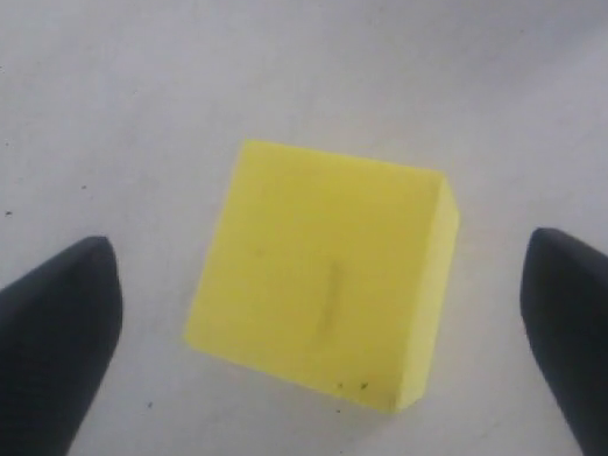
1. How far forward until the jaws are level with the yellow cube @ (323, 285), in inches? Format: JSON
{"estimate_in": 0.7}
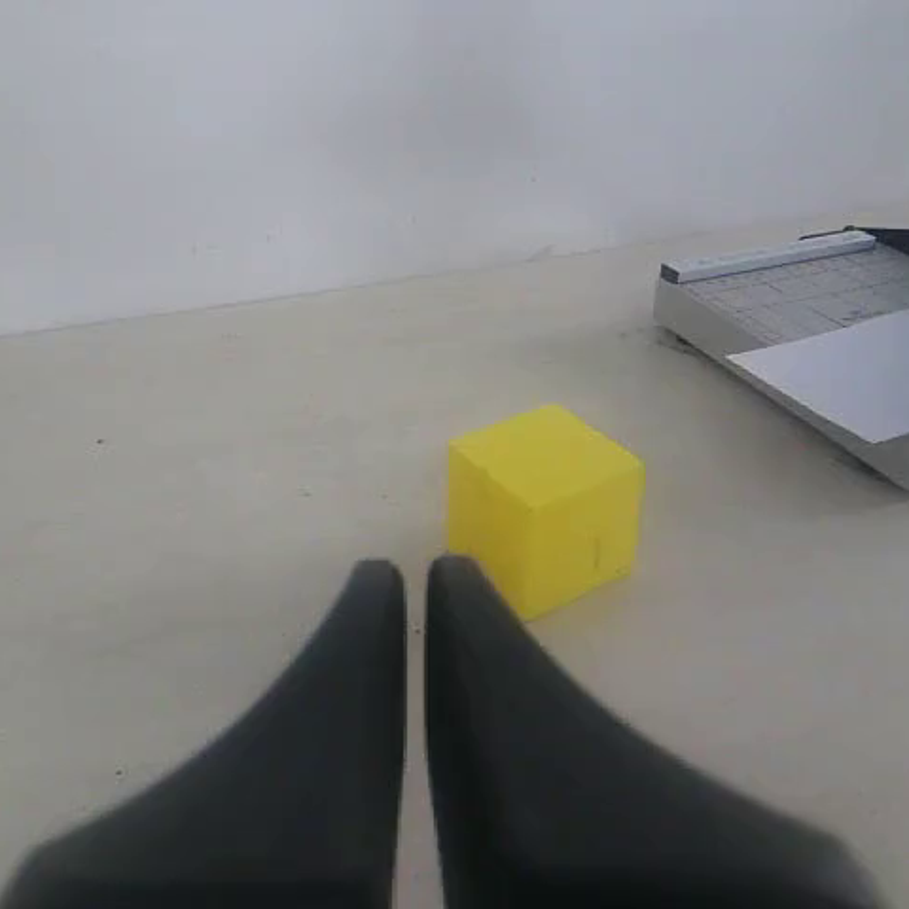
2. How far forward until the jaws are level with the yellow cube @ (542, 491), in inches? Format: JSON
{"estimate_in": 9.0}
